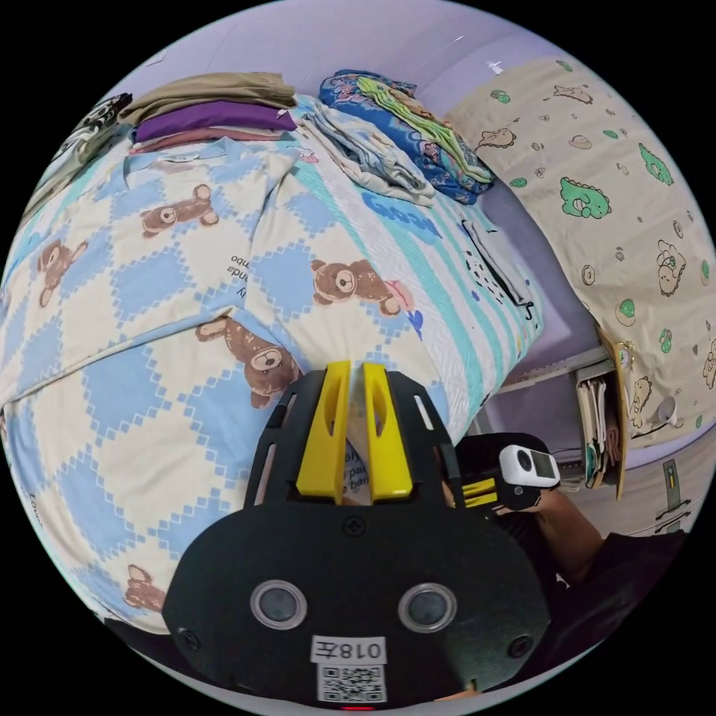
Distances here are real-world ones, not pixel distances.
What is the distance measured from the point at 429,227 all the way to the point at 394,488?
622mm

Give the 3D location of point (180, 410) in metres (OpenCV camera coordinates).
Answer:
(-0.136, 0.035, 0.122)

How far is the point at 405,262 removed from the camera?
34.4cm

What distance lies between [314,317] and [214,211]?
196 millimetres

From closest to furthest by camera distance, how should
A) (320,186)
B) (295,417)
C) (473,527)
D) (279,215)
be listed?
(473,527) < (295,417) < (279,215) < (320,186)

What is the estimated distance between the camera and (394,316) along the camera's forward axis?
0.784 feet

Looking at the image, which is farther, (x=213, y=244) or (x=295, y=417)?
(x=213, y=244)

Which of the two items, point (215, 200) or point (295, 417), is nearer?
point (295, 417)

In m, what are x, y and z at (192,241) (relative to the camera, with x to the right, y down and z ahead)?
(-0.181, -0.132, 0.157)

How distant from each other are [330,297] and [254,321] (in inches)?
3.32

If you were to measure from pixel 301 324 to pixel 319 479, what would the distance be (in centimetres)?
16.2

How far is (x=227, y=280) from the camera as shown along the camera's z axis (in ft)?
0.556

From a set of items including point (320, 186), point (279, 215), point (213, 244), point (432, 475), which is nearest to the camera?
point (432, 475)

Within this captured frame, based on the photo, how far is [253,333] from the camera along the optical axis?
0.173 metres

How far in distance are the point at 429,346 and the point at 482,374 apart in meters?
0.163

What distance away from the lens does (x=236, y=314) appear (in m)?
0.168

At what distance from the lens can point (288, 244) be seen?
0.701 feet

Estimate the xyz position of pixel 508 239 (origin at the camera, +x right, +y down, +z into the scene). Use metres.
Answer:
(0.832, -0.702, 0.876)

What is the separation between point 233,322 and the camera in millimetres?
167

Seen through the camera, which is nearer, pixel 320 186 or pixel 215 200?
pixel 215 200

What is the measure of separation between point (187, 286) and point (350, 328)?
172mm

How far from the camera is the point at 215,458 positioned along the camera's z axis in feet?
0.411

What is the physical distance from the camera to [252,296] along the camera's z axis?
179 mm
